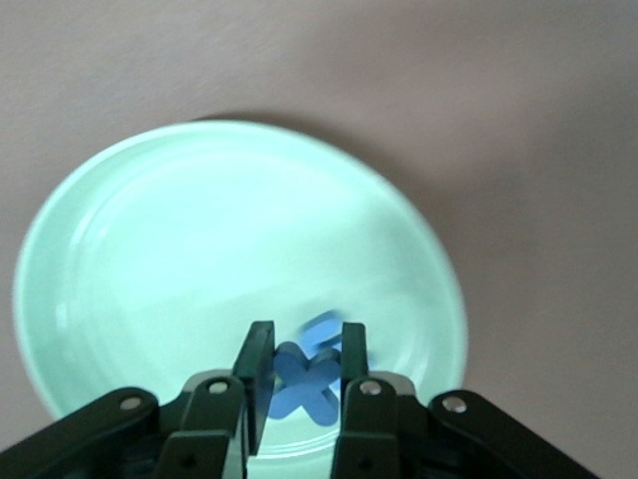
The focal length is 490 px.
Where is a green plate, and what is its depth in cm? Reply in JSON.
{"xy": [196, 231], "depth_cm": 22.6}
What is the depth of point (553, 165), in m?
0.210
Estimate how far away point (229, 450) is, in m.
0.090
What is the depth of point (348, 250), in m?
0.223
